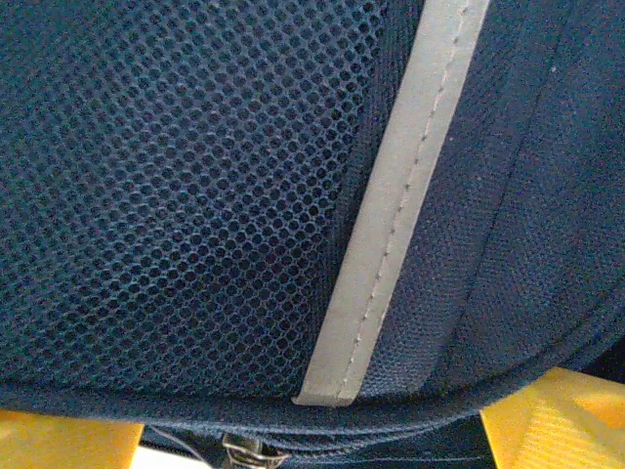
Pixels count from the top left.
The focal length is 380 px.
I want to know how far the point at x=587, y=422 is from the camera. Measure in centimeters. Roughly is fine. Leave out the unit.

6

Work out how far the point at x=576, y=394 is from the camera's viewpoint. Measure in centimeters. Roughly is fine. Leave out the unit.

7

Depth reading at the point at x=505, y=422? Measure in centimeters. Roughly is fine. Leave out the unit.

8

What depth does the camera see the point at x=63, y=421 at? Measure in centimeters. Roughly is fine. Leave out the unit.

6

